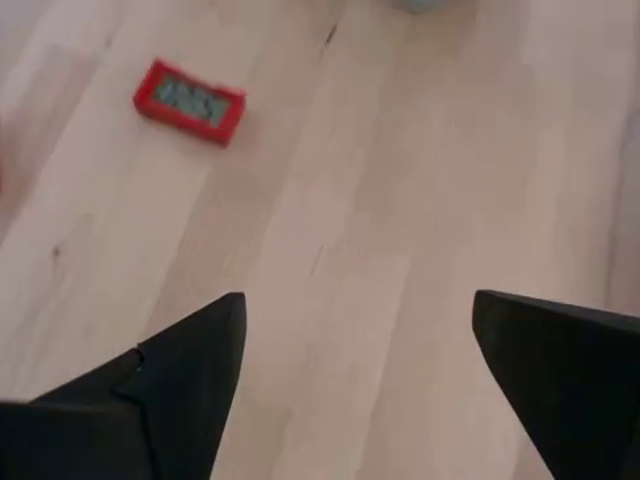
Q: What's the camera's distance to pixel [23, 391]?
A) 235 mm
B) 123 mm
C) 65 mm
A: A
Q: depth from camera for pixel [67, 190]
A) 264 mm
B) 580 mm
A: A
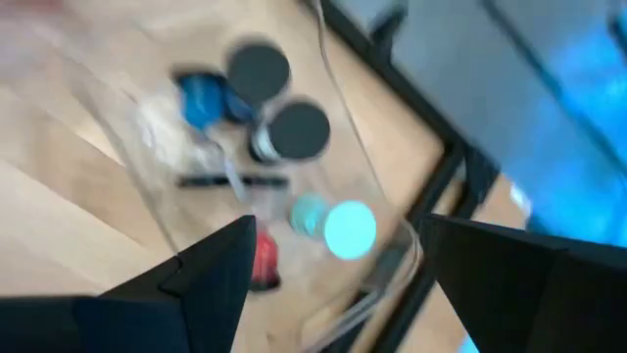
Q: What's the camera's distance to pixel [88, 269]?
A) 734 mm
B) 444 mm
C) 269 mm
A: C
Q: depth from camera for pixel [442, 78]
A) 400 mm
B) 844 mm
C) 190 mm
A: A
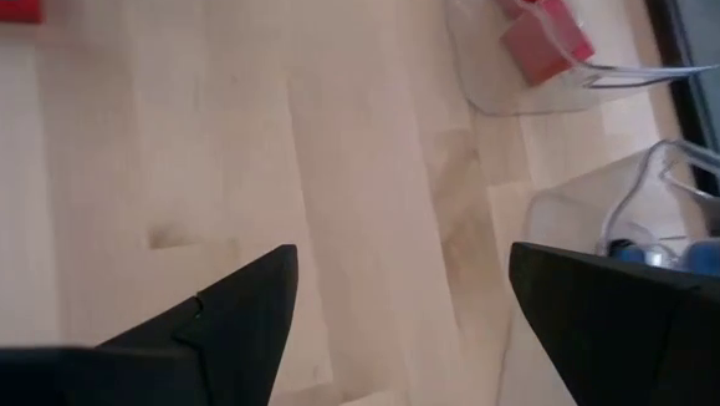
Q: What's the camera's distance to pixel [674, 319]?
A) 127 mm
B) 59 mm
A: B
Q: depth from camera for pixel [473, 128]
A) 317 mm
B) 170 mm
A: A
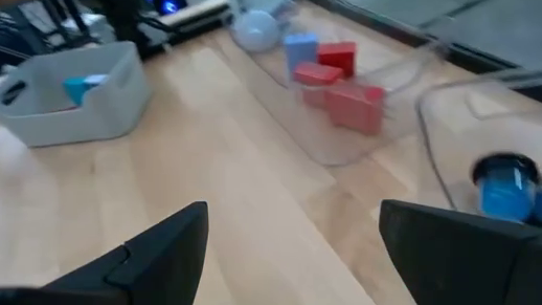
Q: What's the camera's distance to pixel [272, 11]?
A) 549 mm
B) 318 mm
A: A
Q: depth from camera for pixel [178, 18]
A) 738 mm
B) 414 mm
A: A
